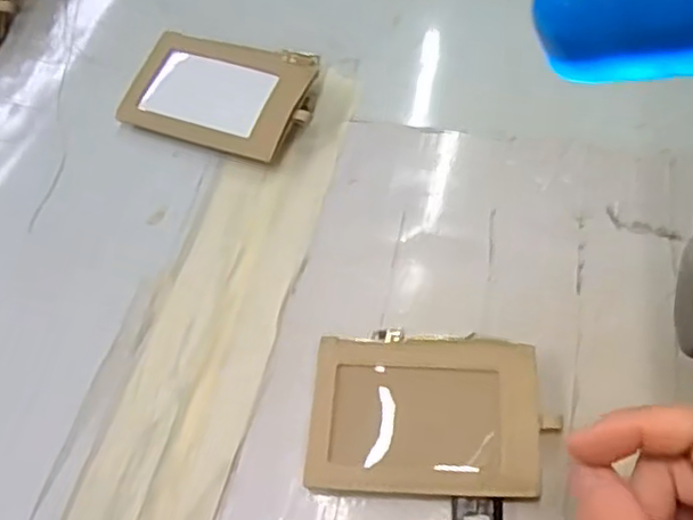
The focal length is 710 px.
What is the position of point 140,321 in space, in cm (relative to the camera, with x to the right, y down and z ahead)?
(-10.9, 3.2, 39.9)

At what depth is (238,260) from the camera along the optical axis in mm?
416

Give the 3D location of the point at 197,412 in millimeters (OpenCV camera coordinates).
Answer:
(-73, 75, 373)

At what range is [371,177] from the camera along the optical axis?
43.6cm

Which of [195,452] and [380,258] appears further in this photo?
[380,258]

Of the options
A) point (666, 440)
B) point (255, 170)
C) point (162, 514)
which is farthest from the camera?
point (255, 170)

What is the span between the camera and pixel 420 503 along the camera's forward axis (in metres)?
0.340

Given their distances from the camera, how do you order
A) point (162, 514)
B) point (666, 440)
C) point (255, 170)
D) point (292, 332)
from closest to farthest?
point (666, 440), point (162, 514), point (292, 332), point (255, 170)

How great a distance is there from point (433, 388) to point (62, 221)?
465 mm

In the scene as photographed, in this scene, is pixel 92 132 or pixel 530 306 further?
pixel 92 132

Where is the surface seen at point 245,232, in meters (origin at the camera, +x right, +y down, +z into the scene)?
(-0.058, -0.017, 0.426)

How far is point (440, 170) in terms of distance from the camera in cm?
43.2

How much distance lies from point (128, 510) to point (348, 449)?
10.5 centimetres

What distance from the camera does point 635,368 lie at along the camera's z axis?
1.197ft

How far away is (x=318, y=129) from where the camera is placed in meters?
0.460

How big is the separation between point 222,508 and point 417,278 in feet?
0.497

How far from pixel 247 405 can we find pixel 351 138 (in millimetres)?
178

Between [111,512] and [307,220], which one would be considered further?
[307,220]

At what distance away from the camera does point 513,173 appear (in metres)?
0.426

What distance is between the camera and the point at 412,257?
40.7cm

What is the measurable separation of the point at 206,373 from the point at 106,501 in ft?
0.238

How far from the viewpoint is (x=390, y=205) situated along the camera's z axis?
423 millimetres
